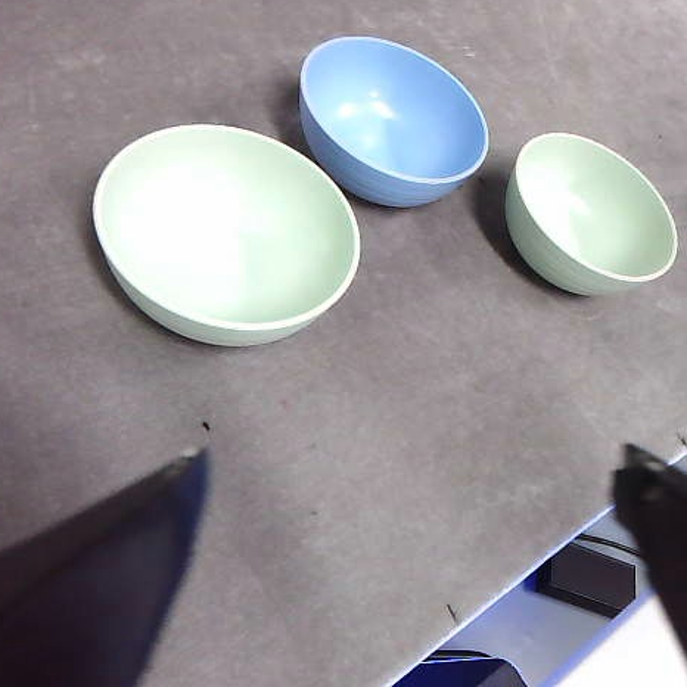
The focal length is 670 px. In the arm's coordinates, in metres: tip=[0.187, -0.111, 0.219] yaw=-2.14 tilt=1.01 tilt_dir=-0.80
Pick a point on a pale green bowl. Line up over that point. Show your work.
Pale green bowl: at (229, 236)
Going straight down, the gripper lands at: (250, 659)
Gap right in the picture ≈ -0.045 m
Gap up in the picture ≈ 0.229 m
Picture right, in the arm's axes = (cos(yaw), sin(yaw)) = (cos(-2.14), sin(-2.14)) = (-0.539, -0.842)
Picture up, in the arm's axes = (-sin(yaw), cos(yaw)) = (0.842, -0.539)
Move = gap right × picture right + gap up × picture up = -0.045 × (-0.539, -0.842) + 0.229 × (0.842, -0.539) = (0.217, -0.086) m
Target = tip + move = (0.187, -0.111) + (0.217, -0.086) = (0.404, -0.197) m
Length of the move = √(0.217² + (-0.086)²) = 0.233 m
Lined up to begin with (within 0.02 m)? 0.233 ≥ 0.02, so no
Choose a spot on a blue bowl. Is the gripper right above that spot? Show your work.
Blue bowl: at (395, 130)
Going straight down, the gripper lands at: (250, 659)
Gap right in the picture ≈ 0.060 m
Gap up in the picture ≈ 0.372 m
Picture right, in the arm's axes = (cos(yaw), sin(yaw)) = (cos(-2.14), sin(-2.14)) = (-0.539, -0.842)
Picture up, in the arm's axes = (-sin(yaw), cos(yaw)) = (0.842, -0.539)
Move = gap right × picture right + gap up × picture up = 0.060 × (-0.539, -0.842) + 0.372 × (0.842, -0.539) = (0.281, -0.251) m
Target = tip + move = (0.187, -0.111) + (0.281, -0.251) = (0.468, -0.362) m
Length of the move = √(0.281² + (-0.251)²) = 0.377 m
Lined up (within 0.02 m)? 0.377 ≥ 0.02, so no
